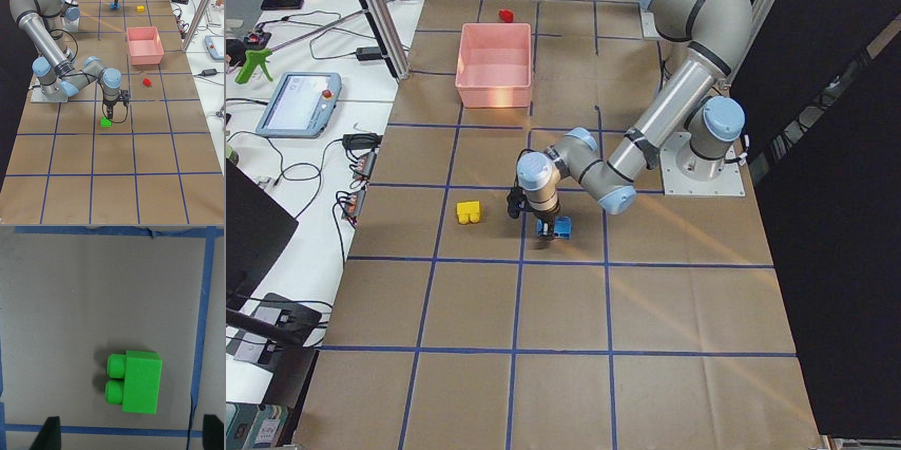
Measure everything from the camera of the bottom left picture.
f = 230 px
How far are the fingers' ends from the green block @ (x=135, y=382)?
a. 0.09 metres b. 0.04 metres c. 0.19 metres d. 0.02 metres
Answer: a. 0.09 metres
